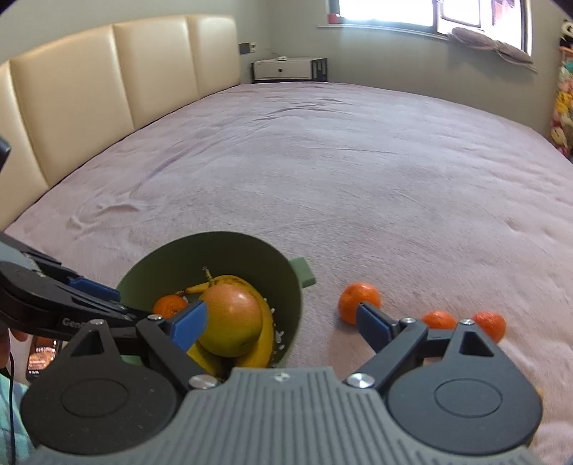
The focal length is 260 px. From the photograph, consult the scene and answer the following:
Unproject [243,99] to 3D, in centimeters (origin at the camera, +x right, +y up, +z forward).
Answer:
(-18.5, 67.3, 114.8)

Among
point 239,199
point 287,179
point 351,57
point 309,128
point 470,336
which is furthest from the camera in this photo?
point 351,57

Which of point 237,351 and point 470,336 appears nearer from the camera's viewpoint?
point 470,336

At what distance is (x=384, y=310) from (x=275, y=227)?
0.21 m

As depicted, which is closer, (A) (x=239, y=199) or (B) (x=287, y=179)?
(A) (x=239, y=199)

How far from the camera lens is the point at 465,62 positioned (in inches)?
53.49

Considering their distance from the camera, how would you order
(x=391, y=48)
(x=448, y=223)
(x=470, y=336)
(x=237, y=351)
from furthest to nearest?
(x=391, y=48), (x=448, y=223), (x=237, y=351), (x=470, y=336)

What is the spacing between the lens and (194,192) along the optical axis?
513mm

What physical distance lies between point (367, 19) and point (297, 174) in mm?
2027

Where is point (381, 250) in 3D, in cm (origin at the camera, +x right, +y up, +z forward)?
(13.8, -1.3, 35.6)

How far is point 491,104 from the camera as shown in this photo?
1451mm

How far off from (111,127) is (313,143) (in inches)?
32.80

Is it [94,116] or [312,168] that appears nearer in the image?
[312,168]

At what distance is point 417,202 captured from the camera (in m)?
0.43

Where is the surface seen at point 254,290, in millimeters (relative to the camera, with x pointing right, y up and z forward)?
(-30, -55, 292)

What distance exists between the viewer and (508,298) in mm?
259

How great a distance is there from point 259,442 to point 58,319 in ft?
0.36

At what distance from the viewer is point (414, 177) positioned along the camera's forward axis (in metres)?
0.50

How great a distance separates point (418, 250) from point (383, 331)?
11.57 inches

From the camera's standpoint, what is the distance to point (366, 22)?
1541mm

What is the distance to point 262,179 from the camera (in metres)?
0.53

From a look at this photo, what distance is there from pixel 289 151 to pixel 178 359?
0.62 meters

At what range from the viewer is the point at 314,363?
25.0 cm
